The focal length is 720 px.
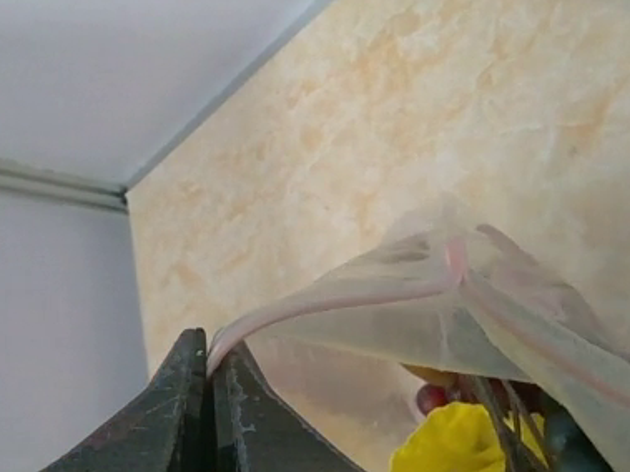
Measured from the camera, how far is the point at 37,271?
867 mm

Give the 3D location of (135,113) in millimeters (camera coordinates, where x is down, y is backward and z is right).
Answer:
(-146, -843, -216)

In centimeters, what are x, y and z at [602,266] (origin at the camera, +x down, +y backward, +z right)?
(2.0, -48.4, 18.2)

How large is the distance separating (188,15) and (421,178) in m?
0.303

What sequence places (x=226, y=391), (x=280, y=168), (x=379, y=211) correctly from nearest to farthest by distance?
(x=226, y=391) < (x=379, y=211) < (x=280, y=168)

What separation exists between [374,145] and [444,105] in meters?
0.074

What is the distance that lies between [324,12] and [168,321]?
385 millimetres

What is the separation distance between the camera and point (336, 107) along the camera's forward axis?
2.234 feet

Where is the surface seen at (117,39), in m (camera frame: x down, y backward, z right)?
(-0.204, -0.729, -0.206)

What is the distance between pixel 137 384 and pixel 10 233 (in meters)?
0.250

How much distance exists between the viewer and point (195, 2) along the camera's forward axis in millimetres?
708

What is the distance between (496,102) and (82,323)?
57.6 centimetres

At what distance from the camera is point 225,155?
2.617 ft

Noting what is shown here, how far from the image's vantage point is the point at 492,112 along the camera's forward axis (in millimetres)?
561

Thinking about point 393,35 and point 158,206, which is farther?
point 158,206

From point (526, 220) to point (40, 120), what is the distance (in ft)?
1.858

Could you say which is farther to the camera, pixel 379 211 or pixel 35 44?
pixel 35 44

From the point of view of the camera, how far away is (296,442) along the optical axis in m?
0.090

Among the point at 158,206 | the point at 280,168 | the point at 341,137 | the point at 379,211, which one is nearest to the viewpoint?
the point at 379,211

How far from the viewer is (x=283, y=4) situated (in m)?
0.737

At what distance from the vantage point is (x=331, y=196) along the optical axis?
2.190 feet

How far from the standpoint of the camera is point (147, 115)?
33.53 inches
